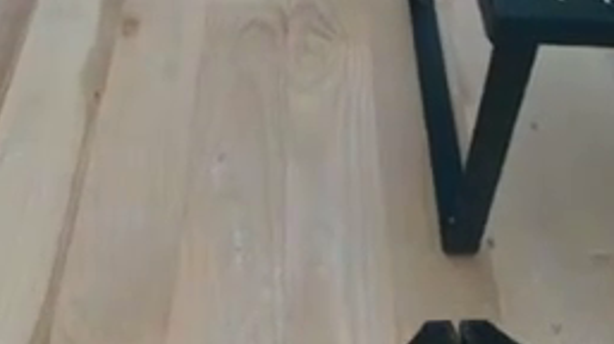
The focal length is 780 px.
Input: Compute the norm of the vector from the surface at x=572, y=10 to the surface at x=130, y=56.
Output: around 25.7 centimeters
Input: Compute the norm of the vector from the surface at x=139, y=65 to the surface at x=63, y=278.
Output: around 13.7 centimeters
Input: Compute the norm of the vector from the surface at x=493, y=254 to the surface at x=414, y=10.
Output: around 17.9 centimeters
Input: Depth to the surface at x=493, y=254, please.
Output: around 34.8 centimeters
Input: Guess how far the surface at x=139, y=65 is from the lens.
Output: around 42.6 centimeters
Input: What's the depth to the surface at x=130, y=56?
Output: around 43.0 centimeters
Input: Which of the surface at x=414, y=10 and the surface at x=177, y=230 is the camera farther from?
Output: the surface at x=414, y=10
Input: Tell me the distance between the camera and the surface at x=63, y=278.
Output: around 33.4 centimeters
